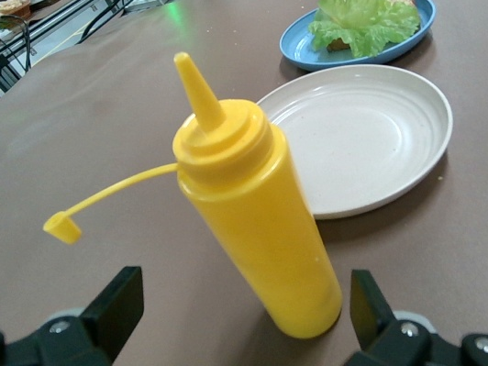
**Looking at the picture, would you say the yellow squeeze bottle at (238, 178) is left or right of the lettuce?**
Left

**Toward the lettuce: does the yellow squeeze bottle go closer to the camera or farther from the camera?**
Farther

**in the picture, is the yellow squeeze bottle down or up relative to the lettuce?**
Down

